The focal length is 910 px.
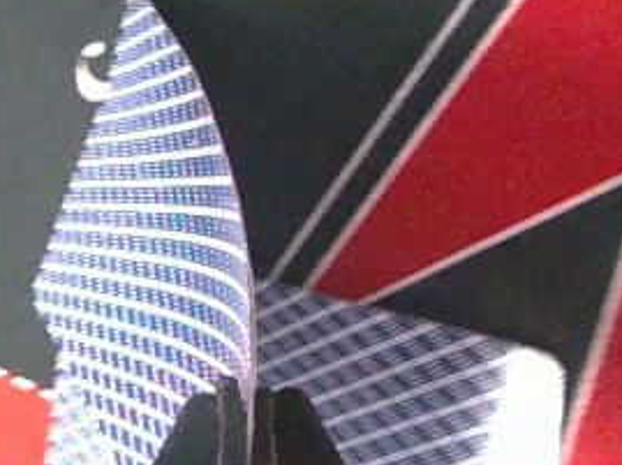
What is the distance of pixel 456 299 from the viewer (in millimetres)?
120

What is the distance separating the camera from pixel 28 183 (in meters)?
0.158

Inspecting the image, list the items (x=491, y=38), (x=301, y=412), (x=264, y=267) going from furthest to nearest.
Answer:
(x=264, y=267)
(x=491, y=38)
(x=301, y=412)

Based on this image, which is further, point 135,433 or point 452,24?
point 135,433

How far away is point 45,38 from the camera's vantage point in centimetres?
14.9

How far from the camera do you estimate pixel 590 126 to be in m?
0.107

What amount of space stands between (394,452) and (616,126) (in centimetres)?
5.2

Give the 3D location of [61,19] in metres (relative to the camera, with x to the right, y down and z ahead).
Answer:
(-0.042, -0.036, 0.147)

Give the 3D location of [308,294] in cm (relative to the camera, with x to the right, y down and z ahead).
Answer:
(-0.1, 0.8, 13.0)

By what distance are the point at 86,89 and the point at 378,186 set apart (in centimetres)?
5.5

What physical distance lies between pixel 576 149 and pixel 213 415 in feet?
0.174

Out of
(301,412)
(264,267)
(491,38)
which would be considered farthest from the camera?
(264,267)

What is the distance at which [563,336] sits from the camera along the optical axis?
11.4 centimetres

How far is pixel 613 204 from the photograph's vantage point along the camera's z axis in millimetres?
107

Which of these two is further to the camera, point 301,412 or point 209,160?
point 209,160

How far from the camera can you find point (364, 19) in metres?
0.118

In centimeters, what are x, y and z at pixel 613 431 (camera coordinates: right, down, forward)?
(3.5, 2.3, 11.3)

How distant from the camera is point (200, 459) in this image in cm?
7.8

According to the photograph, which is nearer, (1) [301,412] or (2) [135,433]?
(1) [301,412]

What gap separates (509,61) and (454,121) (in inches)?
0.40

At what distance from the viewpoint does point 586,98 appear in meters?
0.106

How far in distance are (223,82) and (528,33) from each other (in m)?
0.045
